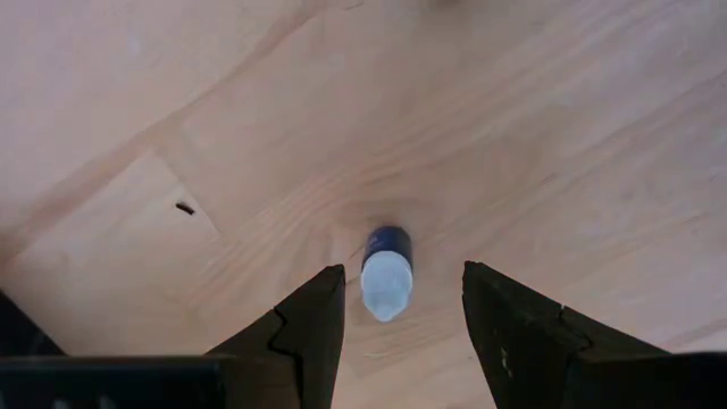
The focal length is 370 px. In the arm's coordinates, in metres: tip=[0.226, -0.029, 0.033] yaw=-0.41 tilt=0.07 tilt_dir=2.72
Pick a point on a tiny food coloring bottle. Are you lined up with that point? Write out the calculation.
Tiny food coloring bottle: pixel (386, 270)
Spot straight below the gripper: (400, 240)
Error right in the image ≈ -0.005 m
Error up in the image ≈ -0.006 m
Image right, in the arm's axes = (cos(yaw), sin(yaw)) = (cos(-0.41), sin(-0.41)) = (0.917, -0.399)
Image up, in the arm's axes = (-sin(yaw), cos(yaw)) = (0.399, 0.917)
Move = error right · image right + error up · image up = -0.005 · (0.917, -0.399) + (-0.006) · (0.399, 0.917) = (-0.007, -0.004) m
New position = tip + move = (0.226, -0.029) + (-0.007, -0.004) = (0.219, -0.033) m
Distance to move = √((-0.007)² + (-0.004)²) = 0.008 m
Lined up (within 0.02 m)? 0.008 < 0.02, so yes
